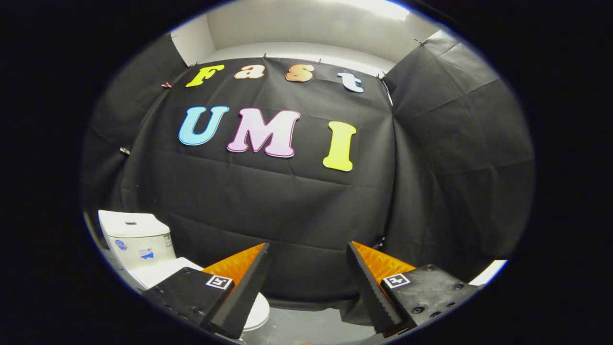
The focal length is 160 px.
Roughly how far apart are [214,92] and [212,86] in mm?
96

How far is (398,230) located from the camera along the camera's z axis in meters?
0.632

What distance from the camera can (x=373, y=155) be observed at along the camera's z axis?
0.782 m

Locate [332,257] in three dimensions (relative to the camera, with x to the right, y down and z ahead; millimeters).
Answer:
(97, 422, 649)

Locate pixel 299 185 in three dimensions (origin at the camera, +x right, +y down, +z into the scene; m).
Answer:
(-0.057, 0.036, 0.714)

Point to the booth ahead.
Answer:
(297,206)

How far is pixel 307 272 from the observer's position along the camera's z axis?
24.36 inches

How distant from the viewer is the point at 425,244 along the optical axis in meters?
0.487

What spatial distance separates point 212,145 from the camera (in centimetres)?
70.7

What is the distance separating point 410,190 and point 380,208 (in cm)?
18.5

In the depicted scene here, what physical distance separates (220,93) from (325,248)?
1.264m

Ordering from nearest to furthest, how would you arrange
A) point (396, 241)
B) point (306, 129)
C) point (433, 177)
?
point (433, 177), point (396, 241), point (306, 129)

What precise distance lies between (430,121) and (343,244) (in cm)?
79.4

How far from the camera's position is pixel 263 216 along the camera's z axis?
0.663 m

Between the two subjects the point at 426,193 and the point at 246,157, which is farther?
the point at 246,157

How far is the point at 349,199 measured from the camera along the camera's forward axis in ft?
2.378

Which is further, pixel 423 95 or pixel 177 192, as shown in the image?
pixel 177 192

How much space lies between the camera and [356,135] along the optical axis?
80.2cm
